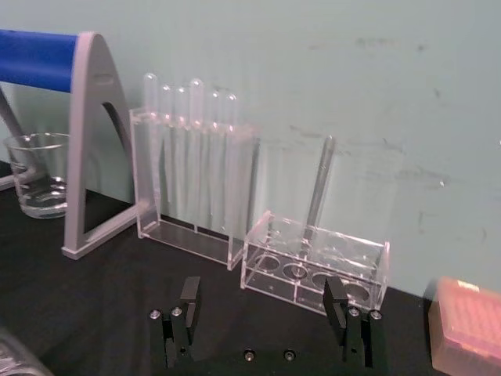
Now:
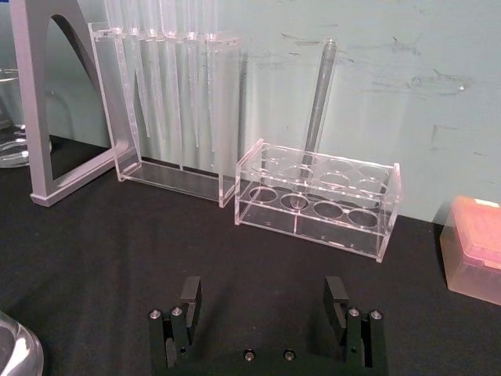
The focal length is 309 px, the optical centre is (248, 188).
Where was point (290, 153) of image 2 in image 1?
[293, 227]
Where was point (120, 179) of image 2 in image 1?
[140, 236]
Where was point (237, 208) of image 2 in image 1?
[243, 273]
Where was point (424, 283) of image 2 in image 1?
[410, 359]
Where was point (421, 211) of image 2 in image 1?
[412, 286]
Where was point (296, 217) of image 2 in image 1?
[296, 286]
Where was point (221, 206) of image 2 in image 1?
[229, 269]
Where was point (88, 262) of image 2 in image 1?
[108, 316]
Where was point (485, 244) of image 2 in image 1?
[463, 327]
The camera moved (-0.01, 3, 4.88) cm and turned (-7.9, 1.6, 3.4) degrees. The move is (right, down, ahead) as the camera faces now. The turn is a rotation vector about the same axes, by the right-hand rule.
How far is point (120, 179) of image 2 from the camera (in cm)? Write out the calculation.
Match in image 1: (140, 236)
Lens distortion: small
Without the rotation = (140, 236) rotated by (7.9, -1.6, -3.4) degrees = (133, 200)
Parallax in y = 200 - 179 = 21 px
Pixels from centre = 200 - 188 = 12 px
Depth = (focal length × move down - pixels from centre × move ahead) / parallax = (309 × 3 - 12 × 4.88) / 21 = (927 - 58.56) / 21 = 868.44 / 21 = 41.4 cm
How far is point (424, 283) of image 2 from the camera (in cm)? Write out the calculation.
Match in image 1: (410, 359)
Lens distortion: small
Without the rotation = (410, 359) rotated by (7.9, -1.6, -3.4) degrees = (398, 296)
Parallax in x = 398 - 424 = -26 px
Pixels from centre = 398 - 248 = 150 px
Depth = (focal length × move right - pixels from centre × move ahead) / parallax = (309 × (-0.01) - 150 × 4.88) / (-26) = (-3.09 - 732) / (-26) = -735.09 / (-26) = 28.3 cm
